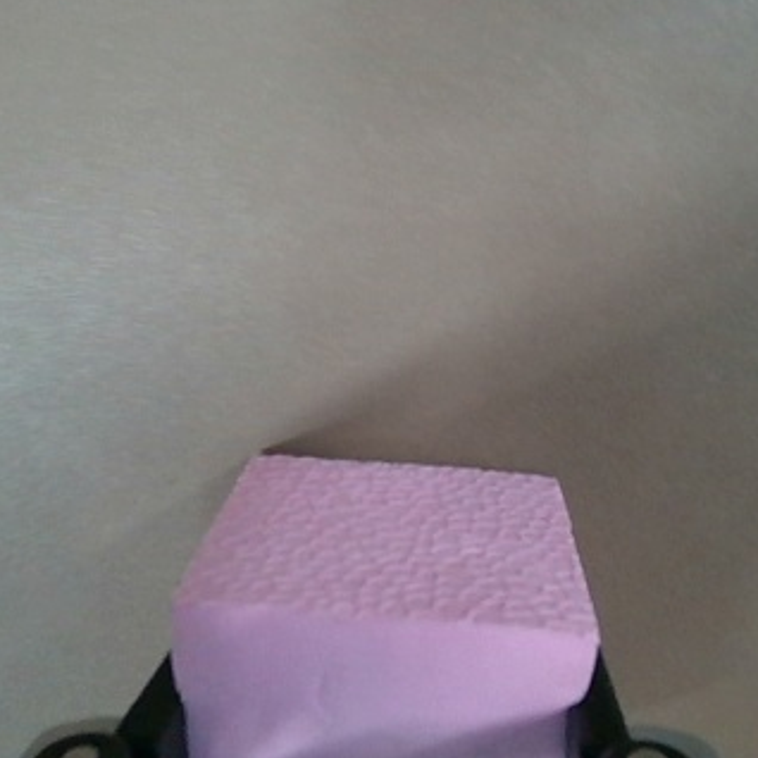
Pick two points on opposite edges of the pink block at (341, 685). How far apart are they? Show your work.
Actual size ~ 5.7 cm
Edges: (179, 685), (585, 685)
Size in pixels = 585 - 179 = 406 px
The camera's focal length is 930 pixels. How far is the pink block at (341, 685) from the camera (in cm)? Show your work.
Depth = focal length * actual size / size in pixels = 930 * 5.7 / 406 = 13.1 cm
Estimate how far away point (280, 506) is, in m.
0.15
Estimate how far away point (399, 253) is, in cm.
17.1
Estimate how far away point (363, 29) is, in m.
0.16
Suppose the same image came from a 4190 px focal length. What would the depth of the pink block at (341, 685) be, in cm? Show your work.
Depth = focal length * actual size / size in pixels = 4190 * 5.7 / 406 = 58.8 cm
